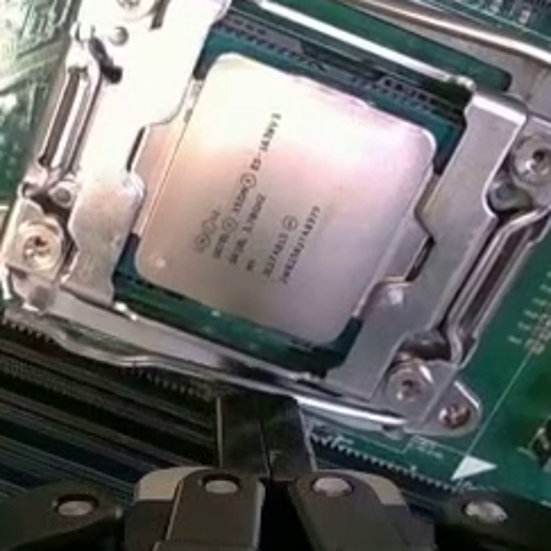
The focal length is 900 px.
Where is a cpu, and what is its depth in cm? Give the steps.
Location: (286, 200)
Endpoints: (225, 314), (321, 82)
Apparent span = √((321 − 225)² + (314 − 82)²) = 251 px
Real span ≈ 4.2 cm
Distance = focal length × real span ÷ apparent span = 900 × 4.2 ÷ 251 = 15.1 cm
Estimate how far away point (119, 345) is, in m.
0.163
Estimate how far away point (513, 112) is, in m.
0.135
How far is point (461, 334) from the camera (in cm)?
15.2
